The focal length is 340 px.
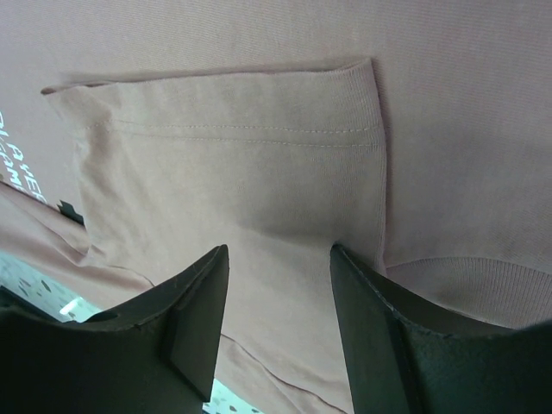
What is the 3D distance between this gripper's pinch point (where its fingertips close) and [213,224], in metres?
0.042

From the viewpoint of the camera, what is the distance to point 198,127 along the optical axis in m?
0.143

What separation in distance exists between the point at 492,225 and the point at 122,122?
163 mm

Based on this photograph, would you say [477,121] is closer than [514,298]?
Yes

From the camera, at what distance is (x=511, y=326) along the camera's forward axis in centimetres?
12.4

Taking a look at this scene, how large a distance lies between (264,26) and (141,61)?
62mm

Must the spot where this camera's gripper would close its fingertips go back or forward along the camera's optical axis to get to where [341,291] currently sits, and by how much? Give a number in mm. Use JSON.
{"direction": "back", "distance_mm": 23}

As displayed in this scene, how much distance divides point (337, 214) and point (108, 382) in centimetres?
9.6

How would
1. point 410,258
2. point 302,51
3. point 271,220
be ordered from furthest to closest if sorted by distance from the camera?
point 271,220 → point 410,258 → point 302,51

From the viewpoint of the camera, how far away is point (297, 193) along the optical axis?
13.6 cm

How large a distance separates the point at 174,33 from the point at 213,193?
68 mm

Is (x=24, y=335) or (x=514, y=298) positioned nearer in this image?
(x=24, y=335)

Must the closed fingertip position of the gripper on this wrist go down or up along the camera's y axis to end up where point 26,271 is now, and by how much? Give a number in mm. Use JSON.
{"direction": "down", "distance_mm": 52}

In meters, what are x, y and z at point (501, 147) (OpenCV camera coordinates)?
(0.062, -0.018, 0.095)

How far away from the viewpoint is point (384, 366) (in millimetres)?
75

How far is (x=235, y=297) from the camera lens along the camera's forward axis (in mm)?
197

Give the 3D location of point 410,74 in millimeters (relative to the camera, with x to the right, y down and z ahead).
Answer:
(36, -39, 96)

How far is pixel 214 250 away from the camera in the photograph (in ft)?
0.453

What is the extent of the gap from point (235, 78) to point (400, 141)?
6.2 centimetres

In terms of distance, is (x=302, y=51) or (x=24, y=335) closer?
(x=24, y=335)

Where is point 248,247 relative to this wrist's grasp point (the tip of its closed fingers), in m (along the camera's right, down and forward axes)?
(-0.015, -0.001, 0.018)

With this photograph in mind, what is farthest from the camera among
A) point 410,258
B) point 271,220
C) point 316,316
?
point 316,316

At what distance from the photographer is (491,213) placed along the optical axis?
4.18 inches

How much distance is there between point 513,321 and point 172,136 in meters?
0.157

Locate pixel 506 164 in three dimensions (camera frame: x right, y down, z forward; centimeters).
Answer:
(6.5, -1.4, 9.7)

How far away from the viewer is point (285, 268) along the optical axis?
16.3cm

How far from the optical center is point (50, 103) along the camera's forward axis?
178 mm
